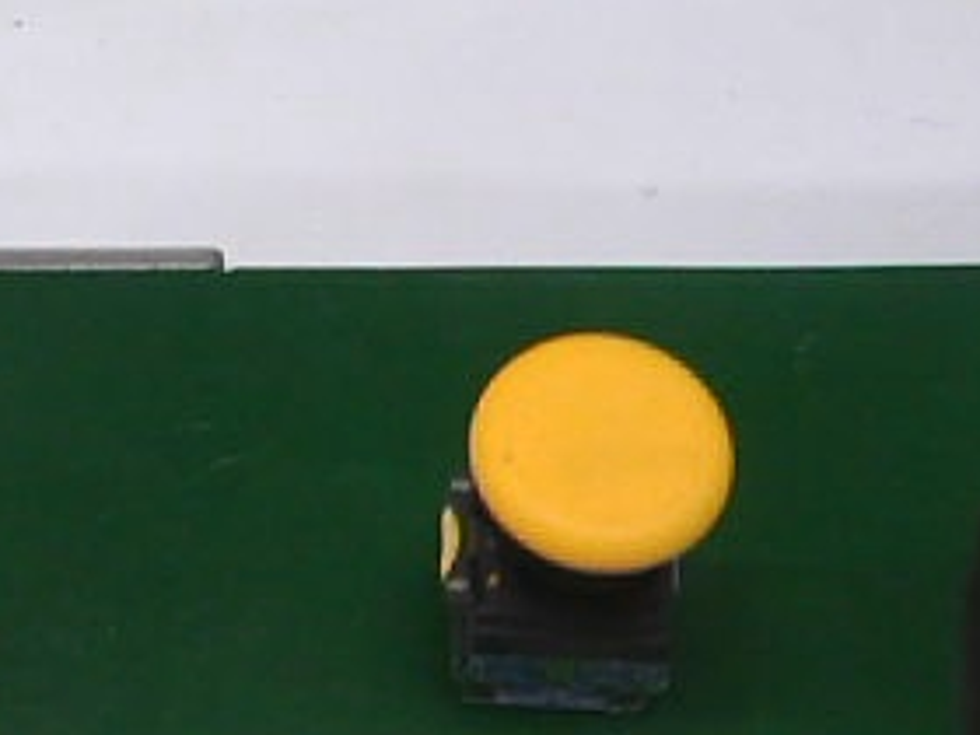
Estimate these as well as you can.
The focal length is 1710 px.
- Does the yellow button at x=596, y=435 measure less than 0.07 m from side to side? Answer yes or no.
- Yes.
